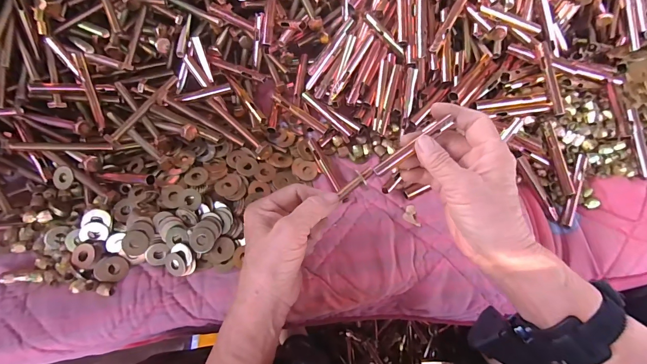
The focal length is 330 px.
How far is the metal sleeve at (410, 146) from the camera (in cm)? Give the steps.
Endpoints: (374, 173), (451, 117)
Real size ≈ 8.5 cm
Apparent size = √((451 − 374)² + (173 − 117)²) = 95 px
Distance = focal length × real size / apparent size = 330 × 8.5 / 95 = 29.5 cm
